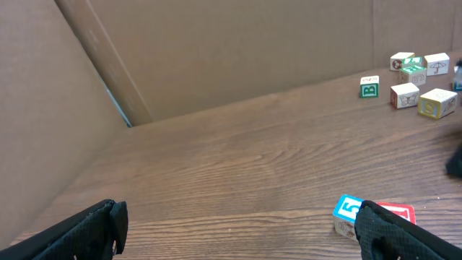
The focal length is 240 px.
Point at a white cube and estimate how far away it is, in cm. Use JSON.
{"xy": [405, 91], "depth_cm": 37.2}
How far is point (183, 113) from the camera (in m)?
0.750
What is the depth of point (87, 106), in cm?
68.3
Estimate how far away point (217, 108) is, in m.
0.651
